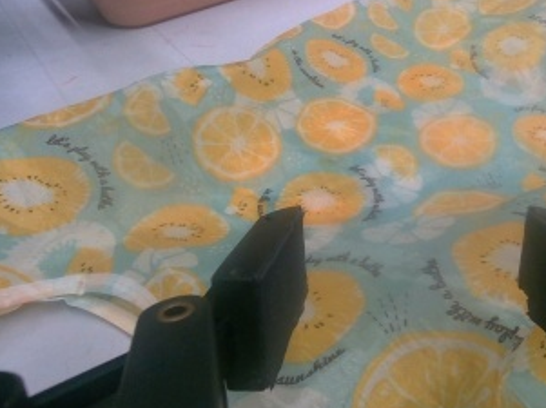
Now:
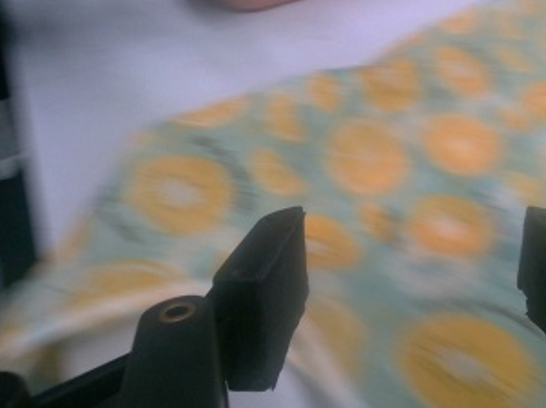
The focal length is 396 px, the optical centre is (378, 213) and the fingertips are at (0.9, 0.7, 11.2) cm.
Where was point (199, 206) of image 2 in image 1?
[52, 205]
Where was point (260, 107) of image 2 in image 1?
[119, 104]
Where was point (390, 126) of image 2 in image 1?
[263, 113]
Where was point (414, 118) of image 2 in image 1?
[288, 106]
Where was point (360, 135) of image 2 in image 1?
[230, 124]
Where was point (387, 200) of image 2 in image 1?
[260, 183]
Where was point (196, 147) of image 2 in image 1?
[44, 147]
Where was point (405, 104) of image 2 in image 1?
[278, 93]
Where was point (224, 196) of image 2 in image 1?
[80, 193]
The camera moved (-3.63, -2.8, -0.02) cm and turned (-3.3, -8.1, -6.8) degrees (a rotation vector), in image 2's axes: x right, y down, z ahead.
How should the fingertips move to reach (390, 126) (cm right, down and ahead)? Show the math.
Same point in image 1: (263, 113)
Lens distortion: small
With the camera's turn undone = (263, 113) rotated by (3.3, 8.1, 6.8) degrees = (334, 82)
Parallax in x = 334 - 390 = -56 px
Pixels from centre = 334 - 378 = -44 px
Depth = (focal length * move right - pixels from centre * move ahead) / parallax = (396 * (-3.63) - (-44) * (-0.02)) / (-56) = (-1437.48 - 0.88) / (-56) = -1438.36 / (-56) = 25.7 cm
Right of the camera = (x - centre x) * depth / focal length = (390 - 378) * 25.7 / 396 = 0.8 cm
Down from the camera = (y - centre y) * depth / focal length = (126 - 213) * 25.7 / 396 = -5.6 cm
Offset = (right, down, depth) - fingertips = (0.8, -5.6, 25.7) - (0.9, 0.7, 11.2) = (-0.1, -6.3, 14.5) cm
Would closing now pinch that exact spot? no
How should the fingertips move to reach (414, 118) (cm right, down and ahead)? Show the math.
Same point in image 1: (288, 106)
Lens distortion: small
With the camera's turn undone = (288, 106) rotated by (3.3, 8.1, 6.8) degrees = (359, 77)
Parallax in x = 359 - 414 = -55 px
Pixels from centre = 359 - 378 = -19 px
Depth = (focal length * move right - pixels from centre * move ahead) / parallax = (396 * (-3.63) - (-19) * (-0.02)) / (-55) = (-1437.48 - 0.38) / (-55) = -1437.86 / (-55) = 26.1 cm
Right of the camera = (x - centre x) * depth / focal length = (414 - 378) * 26.1 / 396 = 2.4 cm
Down from the camera = (y - centre y) * depth / focal length = (118 - 213) * 26.1 / 396 = -6.3 cm
Offset = (right, down, depth) - fingertips = (2.4, -6.3, 26.1) - (0.9, 0.7, 11.2) = (1.5, -7.0, 14.9) cm
Would closing now pinch that exact spot? no
